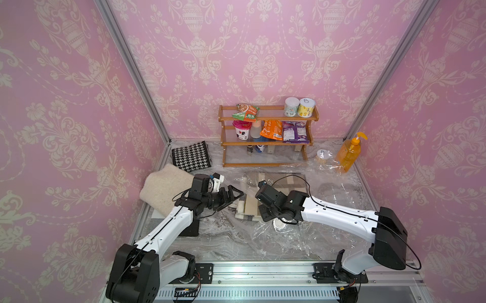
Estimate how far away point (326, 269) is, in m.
0.754
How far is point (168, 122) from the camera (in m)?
1.164
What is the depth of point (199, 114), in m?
1.112
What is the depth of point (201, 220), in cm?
89.3
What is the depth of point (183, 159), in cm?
106.9
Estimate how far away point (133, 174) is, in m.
0.922
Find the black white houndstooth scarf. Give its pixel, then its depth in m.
(194, 157), 1.086 m
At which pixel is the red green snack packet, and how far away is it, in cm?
(246, 112), 88.5 cm
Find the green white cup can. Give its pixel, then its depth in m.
(291, 110), 0.899 m
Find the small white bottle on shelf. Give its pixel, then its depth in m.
(256, 127), 0.980 m
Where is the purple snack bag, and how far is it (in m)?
(294, 132), 1.015 m
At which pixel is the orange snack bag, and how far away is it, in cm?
(271, 129), 102.2 cm
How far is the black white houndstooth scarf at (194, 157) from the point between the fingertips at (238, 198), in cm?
41.8
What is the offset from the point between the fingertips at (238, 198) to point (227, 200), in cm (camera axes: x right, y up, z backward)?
-3.4, 1.2, 9.4
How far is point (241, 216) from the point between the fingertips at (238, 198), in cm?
12.0
